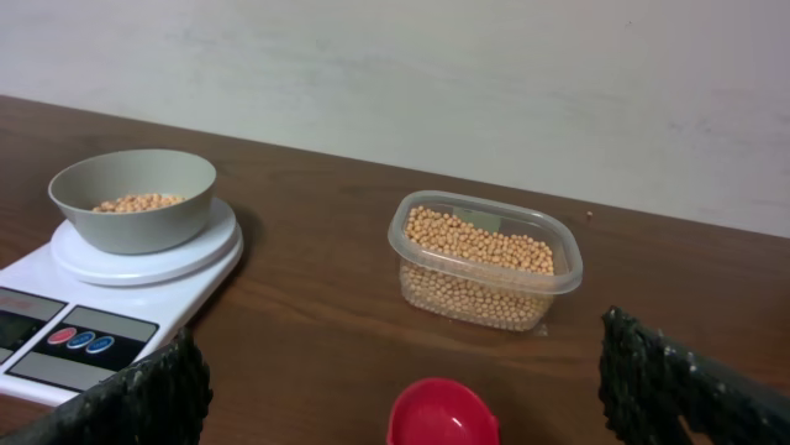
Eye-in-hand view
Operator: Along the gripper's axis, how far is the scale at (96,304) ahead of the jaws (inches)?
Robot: 6 in
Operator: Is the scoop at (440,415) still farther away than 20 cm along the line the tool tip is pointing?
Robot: No
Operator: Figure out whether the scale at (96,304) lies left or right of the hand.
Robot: Left
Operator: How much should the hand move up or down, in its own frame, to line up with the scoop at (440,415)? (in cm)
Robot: Down by 15 cm
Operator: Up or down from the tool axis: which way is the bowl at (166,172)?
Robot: Down
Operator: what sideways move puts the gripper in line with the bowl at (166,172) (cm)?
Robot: Left by 22 cm
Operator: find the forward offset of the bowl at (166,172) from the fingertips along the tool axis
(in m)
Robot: 0.29 m
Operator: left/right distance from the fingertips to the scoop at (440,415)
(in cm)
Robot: Right by 3 cm
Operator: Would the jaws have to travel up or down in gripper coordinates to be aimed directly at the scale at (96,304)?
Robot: Down
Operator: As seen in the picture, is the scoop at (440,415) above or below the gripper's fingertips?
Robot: Below
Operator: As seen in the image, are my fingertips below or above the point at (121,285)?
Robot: Below
